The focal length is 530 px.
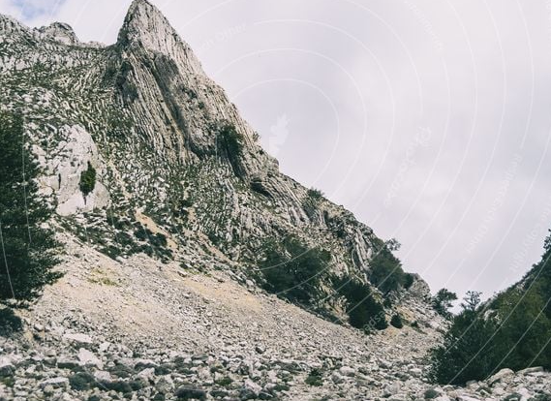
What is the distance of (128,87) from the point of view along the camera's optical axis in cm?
6687

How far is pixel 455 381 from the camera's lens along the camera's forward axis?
2303cm

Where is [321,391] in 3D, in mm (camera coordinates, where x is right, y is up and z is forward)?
(1343, -5628, 16039)

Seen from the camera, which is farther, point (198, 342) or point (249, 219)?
point (249, 219)

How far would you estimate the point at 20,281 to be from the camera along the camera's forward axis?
64.3ft

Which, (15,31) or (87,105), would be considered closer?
(87,105)

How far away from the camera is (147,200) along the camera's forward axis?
5229 centimetres

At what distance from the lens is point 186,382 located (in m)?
15.4

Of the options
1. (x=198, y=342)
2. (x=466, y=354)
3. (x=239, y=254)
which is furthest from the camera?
(x=239, y=254)

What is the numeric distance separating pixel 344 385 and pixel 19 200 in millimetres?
13507

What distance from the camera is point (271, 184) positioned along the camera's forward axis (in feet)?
244

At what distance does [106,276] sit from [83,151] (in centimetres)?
1631

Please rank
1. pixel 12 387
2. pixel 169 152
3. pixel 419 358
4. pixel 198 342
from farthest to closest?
pixel 169 152 → pixel 419 358 → pixel 198 342 → pixel 12 387

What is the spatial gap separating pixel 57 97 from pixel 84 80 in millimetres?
11904

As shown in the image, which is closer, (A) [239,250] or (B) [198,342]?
(B) [198,342]

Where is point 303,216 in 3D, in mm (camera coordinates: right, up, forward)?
(4011, -2244, 76203)

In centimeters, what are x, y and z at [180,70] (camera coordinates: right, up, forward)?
(-1363, 1870, 7523)

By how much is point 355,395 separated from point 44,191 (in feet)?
92.7

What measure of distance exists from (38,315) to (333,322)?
114 feet

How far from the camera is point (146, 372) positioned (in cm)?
1599

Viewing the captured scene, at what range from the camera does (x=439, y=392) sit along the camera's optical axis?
15.0 metres

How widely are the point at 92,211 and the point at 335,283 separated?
103 ft

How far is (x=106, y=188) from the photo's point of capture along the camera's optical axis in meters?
46.3
